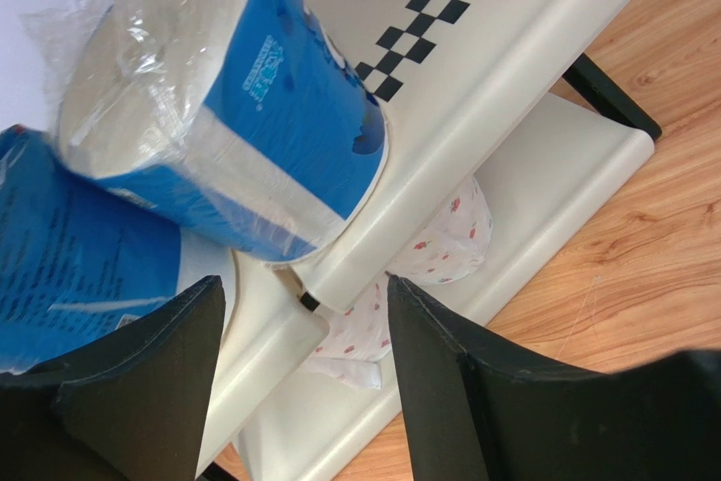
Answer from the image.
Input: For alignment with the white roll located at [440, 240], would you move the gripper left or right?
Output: right
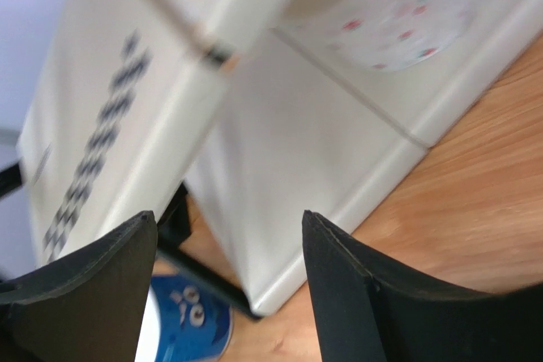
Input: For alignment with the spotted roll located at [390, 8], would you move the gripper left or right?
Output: right
